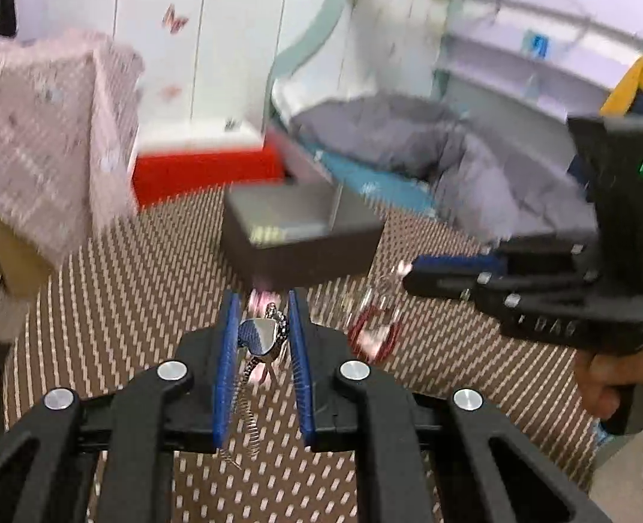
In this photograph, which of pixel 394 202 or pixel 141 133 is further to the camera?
pixel 141 133

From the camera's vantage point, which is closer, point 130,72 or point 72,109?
point 72,109

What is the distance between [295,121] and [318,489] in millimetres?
1519

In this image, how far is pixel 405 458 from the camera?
0.06 meters

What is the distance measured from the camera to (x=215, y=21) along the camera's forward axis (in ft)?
4.49

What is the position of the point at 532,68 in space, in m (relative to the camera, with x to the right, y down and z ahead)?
(1.147, -0.922, 1.505)

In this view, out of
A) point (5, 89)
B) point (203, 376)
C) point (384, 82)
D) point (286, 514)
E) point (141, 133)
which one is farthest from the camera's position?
point (384, 82)

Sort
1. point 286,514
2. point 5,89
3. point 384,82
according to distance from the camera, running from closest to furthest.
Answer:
point 286,514
point 5,89
point 384,82

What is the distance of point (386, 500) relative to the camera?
0.05 metres

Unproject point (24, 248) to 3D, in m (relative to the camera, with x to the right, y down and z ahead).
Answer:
(-0.926, -0.006, 0.895)

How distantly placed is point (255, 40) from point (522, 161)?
132.0 centimetres

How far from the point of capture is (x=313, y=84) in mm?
1775

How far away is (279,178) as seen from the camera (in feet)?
5.41

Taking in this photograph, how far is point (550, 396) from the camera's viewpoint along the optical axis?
0.30 m

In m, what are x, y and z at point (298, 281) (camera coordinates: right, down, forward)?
(-0.022, 0.019, 0.352)

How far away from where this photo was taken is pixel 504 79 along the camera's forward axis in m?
1.68

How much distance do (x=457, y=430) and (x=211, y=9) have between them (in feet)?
5.82

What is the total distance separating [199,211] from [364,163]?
3.436 ft

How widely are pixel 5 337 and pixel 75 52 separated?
916 millimetres

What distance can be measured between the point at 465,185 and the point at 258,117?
1.18 metres

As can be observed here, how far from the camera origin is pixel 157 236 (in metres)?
0.38

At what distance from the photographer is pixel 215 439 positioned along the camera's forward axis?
66 millimetres

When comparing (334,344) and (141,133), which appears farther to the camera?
(141,133)
